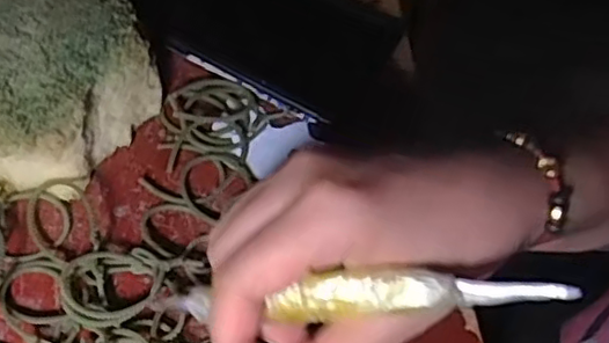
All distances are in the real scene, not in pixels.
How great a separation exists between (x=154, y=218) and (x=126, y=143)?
4.2 cm

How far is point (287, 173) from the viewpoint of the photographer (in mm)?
254

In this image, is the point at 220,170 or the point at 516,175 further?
the point at 220,170

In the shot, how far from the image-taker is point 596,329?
0.790ft

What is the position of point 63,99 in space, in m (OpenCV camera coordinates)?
(-0.105, -0.032, 0.296)

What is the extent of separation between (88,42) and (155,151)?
0.060m

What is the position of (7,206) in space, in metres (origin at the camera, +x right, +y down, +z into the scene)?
(-0.137, 0.015, 0.305)

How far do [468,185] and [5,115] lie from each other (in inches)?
7.44

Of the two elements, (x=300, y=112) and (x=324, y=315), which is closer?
(x=324, y=315)

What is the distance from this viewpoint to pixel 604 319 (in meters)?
0.241

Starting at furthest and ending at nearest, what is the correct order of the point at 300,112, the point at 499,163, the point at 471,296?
the point at 300,112
the point at 499,163
the point at 471,296

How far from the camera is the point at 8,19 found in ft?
1.028

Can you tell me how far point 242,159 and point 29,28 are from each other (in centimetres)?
11.7

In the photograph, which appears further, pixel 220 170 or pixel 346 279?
pixel 220 170

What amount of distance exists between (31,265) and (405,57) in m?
0.222

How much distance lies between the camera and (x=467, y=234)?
250 millimetres

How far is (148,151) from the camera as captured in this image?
33.9 centimetres

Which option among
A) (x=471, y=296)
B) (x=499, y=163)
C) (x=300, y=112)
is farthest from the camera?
(x=300, y=112)

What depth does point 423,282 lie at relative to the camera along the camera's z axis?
238mm

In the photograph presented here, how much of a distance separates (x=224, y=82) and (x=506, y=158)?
0.151m

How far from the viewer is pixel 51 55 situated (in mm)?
308

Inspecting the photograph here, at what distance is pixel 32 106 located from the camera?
294 mm

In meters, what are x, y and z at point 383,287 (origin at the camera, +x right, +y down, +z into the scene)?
(0.026, 0.040, 0.243)
